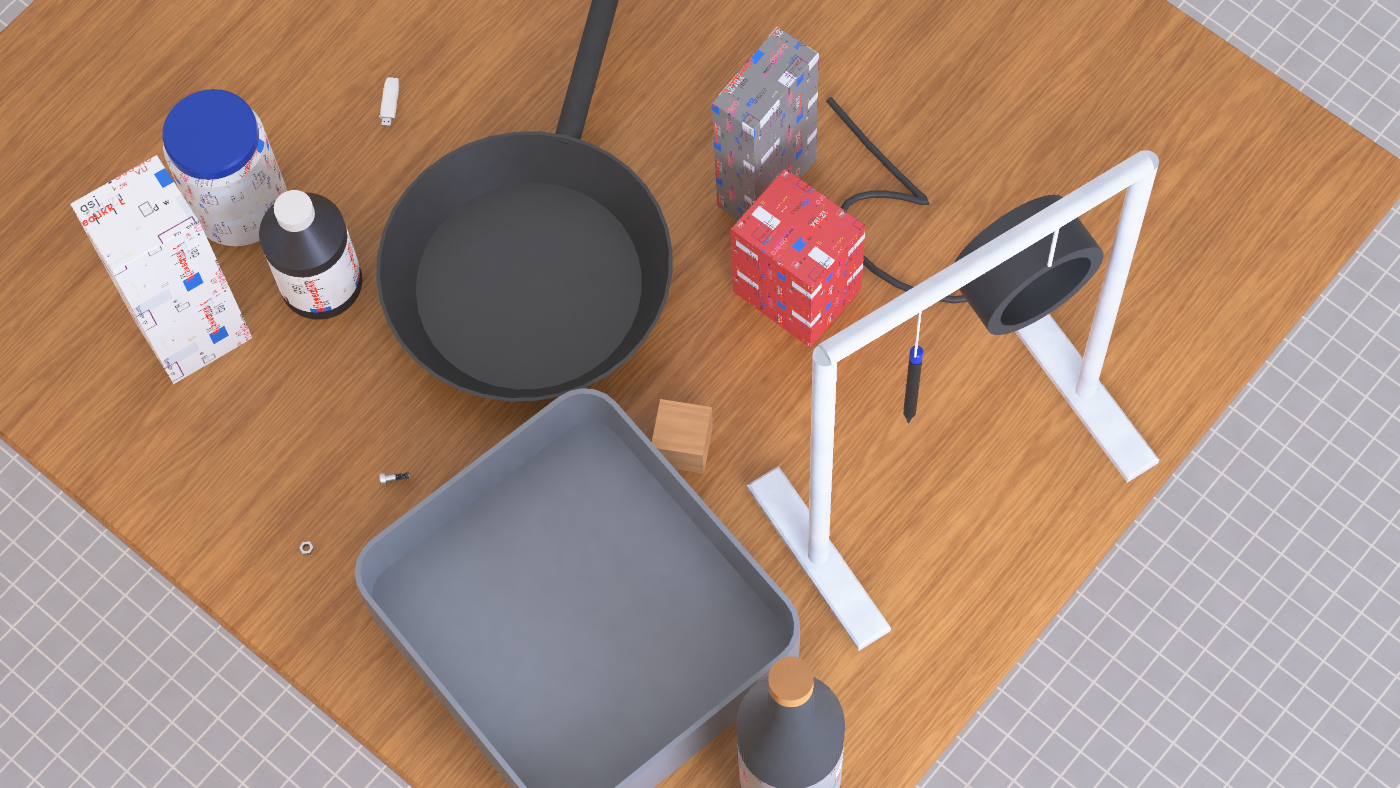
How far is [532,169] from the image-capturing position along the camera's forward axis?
228.5cm

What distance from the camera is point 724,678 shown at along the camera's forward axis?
212.9 centimetres

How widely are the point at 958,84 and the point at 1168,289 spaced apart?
252 millimetres

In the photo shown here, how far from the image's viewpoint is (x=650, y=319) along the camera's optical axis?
2.21m

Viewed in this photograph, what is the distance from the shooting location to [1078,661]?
9.973 ft

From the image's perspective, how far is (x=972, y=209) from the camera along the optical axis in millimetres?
2277

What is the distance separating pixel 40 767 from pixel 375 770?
37.0 centimetres

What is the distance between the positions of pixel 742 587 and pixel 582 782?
0.650ft

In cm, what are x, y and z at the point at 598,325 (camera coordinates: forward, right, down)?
(224.3, -8.3, -5.6)

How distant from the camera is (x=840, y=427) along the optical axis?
7.243 ft

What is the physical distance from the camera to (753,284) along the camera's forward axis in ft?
7.24

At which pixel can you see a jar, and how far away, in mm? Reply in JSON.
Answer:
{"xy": [222, 164], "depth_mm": 2160}

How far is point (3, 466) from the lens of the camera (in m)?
3.16

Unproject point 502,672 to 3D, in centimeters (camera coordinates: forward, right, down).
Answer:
(213.6, -15.3, 21.6)

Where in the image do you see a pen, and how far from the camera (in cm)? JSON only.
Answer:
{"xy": [912, 383], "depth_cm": 193.0}

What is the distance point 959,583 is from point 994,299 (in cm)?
33.0

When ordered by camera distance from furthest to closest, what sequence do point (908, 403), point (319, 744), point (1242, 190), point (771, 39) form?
point (319, 744) → point (1242, 190) → point (771, 39) → point (908, 403)

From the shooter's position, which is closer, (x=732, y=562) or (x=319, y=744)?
(x=732, y=562)

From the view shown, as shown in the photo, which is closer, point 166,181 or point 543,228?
point 166,181
